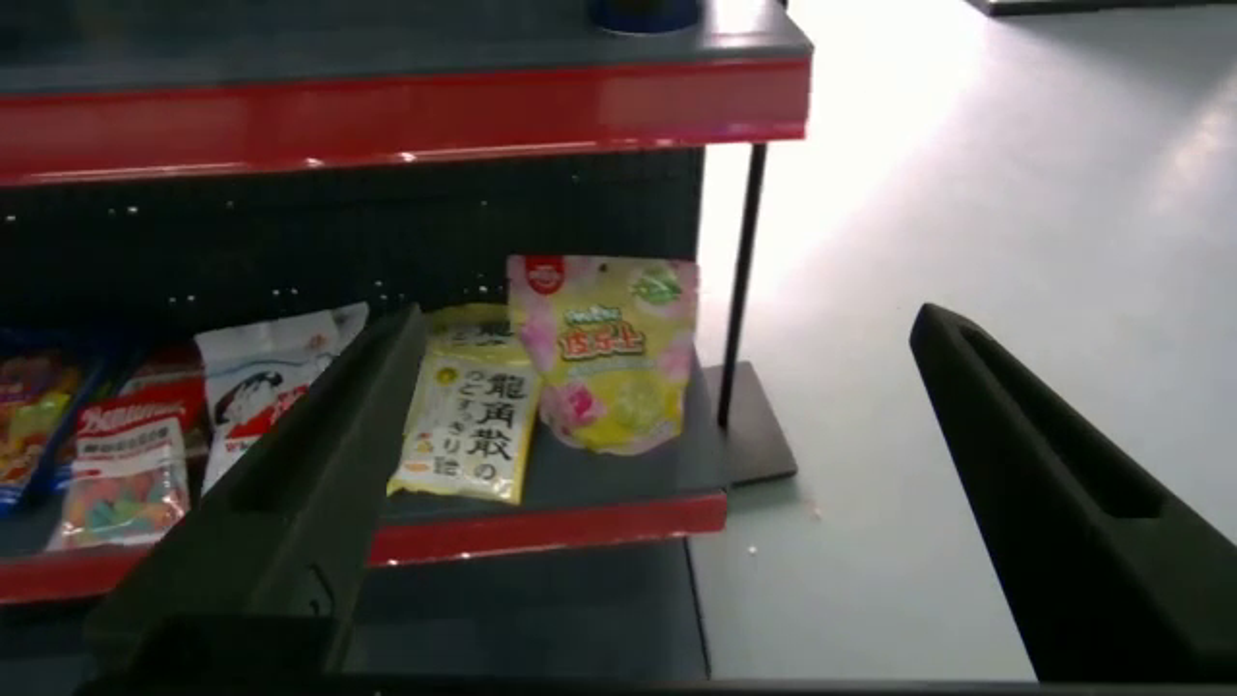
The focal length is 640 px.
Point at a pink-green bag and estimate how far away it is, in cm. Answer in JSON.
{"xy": [604, 348], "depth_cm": 58.6}
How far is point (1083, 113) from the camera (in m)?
2.199
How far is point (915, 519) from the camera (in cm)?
120.0
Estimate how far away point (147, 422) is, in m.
0.633
